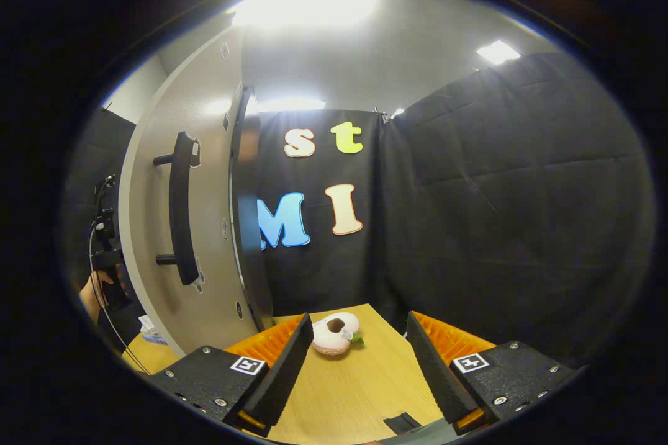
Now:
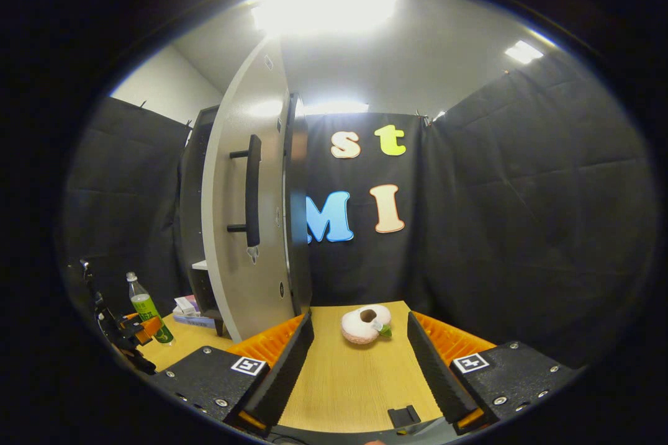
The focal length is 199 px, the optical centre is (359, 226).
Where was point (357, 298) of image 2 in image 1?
[320, 305]
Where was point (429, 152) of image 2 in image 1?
[387, 150]
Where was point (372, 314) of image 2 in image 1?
[340, 323]
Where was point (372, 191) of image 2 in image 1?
[328, 191]
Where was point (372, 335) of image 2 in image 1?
[344, 345]
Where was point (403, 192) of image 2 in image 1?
[360, 192]
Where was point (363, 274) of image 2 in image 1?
[323, 279]
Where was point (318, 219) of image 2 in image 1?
[271, 223]
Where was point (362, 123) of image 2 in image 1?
[318, 120]
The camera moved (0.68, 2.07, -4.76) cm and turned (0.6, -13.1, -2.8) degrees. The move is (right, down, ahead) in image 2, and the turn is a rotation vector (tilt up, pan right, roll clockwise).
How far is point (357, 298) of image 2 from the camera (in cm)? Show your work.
Match in image 1: (320, 305)
Lens distortion: too large to triangulate
Depth ≈ 100.5 cm
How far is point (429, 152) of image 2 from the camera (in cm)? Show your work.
Match in image 1: (387, 150)
Lens distortion: too large to triangulate
Depth ≈ 99.3 cm
